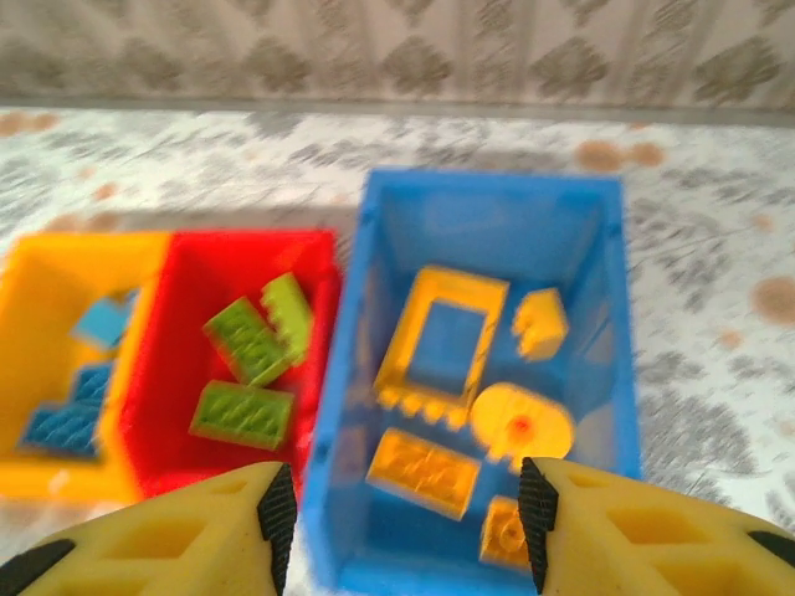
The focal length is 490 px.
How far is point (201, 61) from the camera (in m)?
0.489
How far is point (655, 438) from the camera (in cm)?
32.2
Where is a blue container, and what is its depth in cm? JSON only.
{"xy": [534, 232], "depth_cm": 32.0}
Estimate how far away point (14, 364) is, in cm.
33.9
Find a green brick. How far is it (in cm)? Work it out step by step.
Location: (241, 415)
Endpoints: (236, 442), (247, 387)
Apparent span = √((247 - 236)² + (442 - 387)²) = 56 px
True span ≈ 3.7 cm
Depth = focal length · true span / apparent span = 490 · 3.7 / 56 = 32.4 cm
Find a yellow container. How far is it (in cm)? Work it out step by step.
Location: (56, 272)
Endpoints: (71, 501), (86, 234)
Apparent span = √((86 - 71)² + (501 - 234)²) = 267 px
True span ≈ 18.2 cm
Depth = focal length · true span / apparent span = 490 · 18.2 / 267 = 33.4 cm
